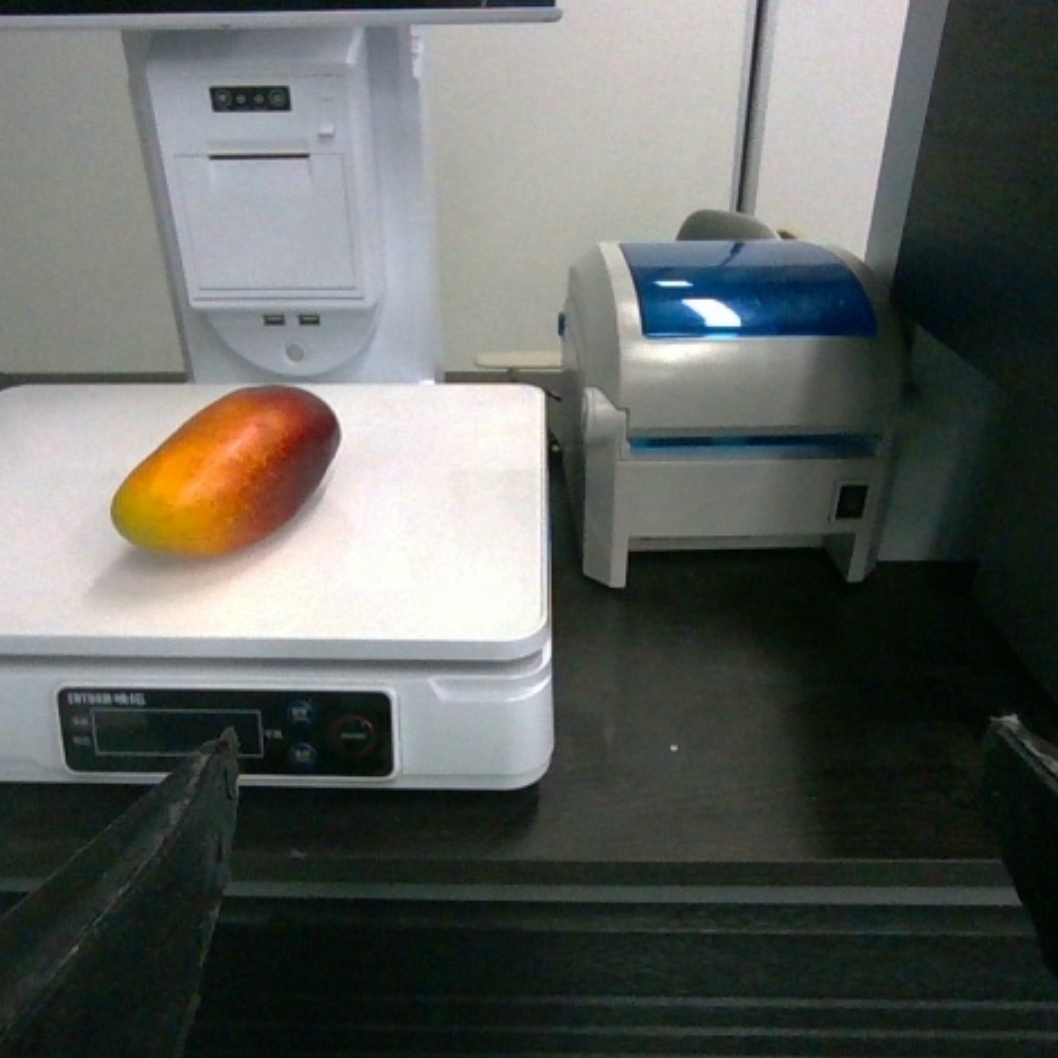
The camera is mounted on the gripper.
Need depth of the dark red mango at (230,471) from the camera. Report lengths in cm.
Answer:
37
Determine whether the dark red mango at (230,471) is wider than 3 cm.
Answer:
yes
